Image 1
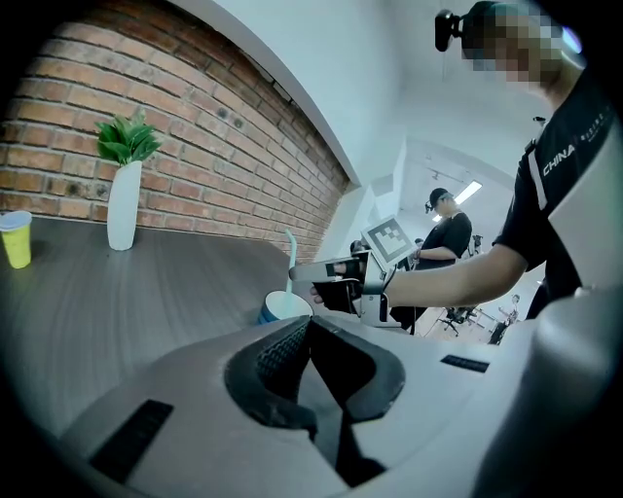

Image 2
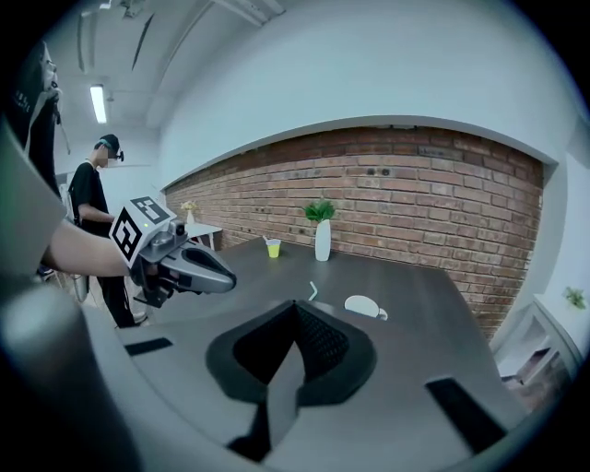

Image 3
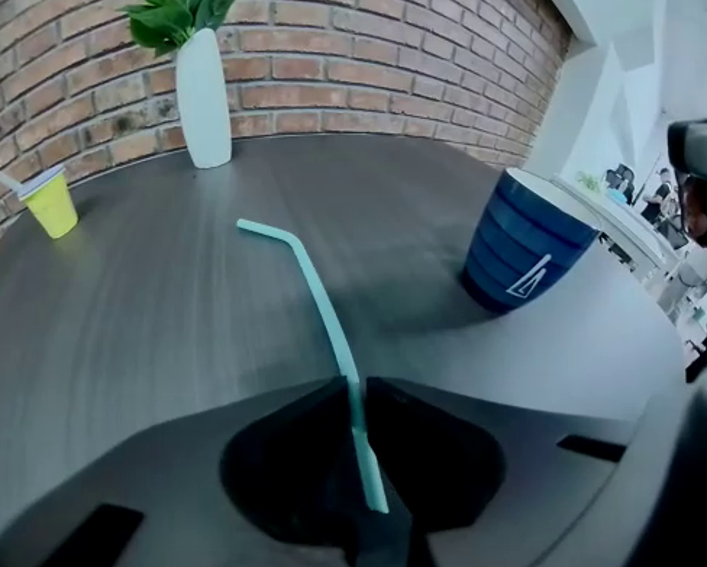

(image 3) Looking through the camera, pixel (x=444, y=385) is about 12.3cm away.
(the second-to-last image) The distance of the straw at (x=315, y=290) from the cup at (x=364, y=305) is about 20.9cm.
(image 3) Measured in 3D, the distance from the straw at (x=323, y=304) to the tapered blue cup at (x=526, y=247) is 13.5cm.
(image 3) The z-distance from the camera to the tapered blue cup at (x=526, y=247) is 11.0cm.
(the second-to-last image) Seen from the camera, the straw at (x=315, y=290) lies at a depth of 45.4cm.
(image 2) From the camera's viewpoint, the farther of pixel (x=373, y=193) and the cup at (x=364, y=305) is pixel (x=373, y=193).
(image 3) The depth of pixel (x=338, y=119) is 45.4cm.
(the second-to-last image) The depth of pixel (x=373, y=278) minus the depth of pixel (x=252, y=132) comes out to -26.4cm.
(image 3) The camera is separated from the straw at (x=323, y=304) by 14.9cm.
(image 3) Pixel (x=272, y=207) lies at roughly 22.7cm from the camera.
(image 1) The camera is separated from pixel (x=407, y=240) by 18.7cm.
